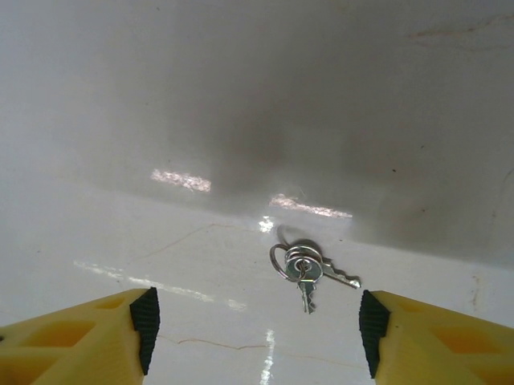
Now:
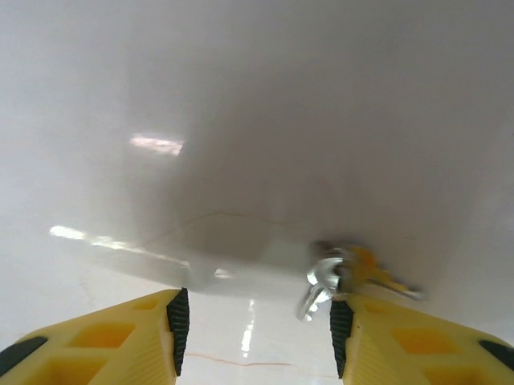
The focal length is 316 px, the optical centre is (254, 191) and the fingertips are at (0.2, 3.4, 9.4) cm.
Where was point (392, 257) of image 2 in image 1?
[332, 255]
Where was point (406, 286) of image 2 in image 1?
[347, 277]
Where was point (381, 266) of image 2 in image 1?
[325, 261]
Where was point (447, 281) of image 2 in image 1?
[373, 273]
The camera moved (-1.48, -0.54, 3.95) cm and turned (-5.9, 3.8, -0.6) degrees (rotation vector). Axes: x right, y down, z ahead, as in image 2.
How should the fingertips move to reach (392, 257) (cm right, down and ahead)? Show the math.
In image 1: (332, 255)
Lens distortion: small
Corrected for the turn = (332, 255) rotated by (5.9, -3.8, 0.6) degrees = (309, 222)
Disparity in x = 309 - 392 = -83 px
Pixels from centre = 309 - 254 = 55 px
Depth = (focal length · move right - pixels from centre · move ahead) / disparity = (316 · (-1.48) - 55 · 3.95) / (-83) = (-467.68 - 217.25) / (-83) = -684.93 / (-83) = 8.3 cm
Right of the camera = (x - centre x) · depth / focal length = (392 - 254) · 8.3 / 316 = 3.6 cm
Down from the camera = (y - centre y) · depth / focal length = (257 - 191) · 8.3 / 316 = 1.7 cm
Offset = (right, down, depth) - fingertips = (3.6, 1.7, 8.3) - (0.2, 3.4, 9.4) = (3.4, -1.7, -1.1) cm
Would the fingertips close on that exact spot? no
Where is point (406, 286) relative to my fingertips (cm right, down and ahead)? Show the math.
In image 1: (347, 277)
Lens distortion: small
Corrected for the turn = (347, 277) rotated by (5.9, -3.8, 0.6) degrees = (322, 243)
Disparity in x = 322 - 406 = -84 px
Pixels from centre = 322 - 254 = 68 px
Depth = (focal length · move right - pixels from centre · move ahead) / disparity = (316 · (-1.48) - 68 · 3.95) / (-84) = (-467.68 - 268.6) / (-84) = -736.28 / (-84) = 8.8 cm
Right of the camera = (x - centre x) · depth / focal length = (406 - 254) · 8.8 / 316 = 4.2 cm
Down from the camera = (y - centre y) · depth / focal length = (286 - 191) · 8.8 / 316 = 2.6 cm
Offset = (right, down, depth) - fingertips = (4.2, 2.6, 8.8) - (0.2, 3.4, 9.4) = (4.0, -0.8, -0.6) cm
Would the fingertips close on that exact spot? maybe
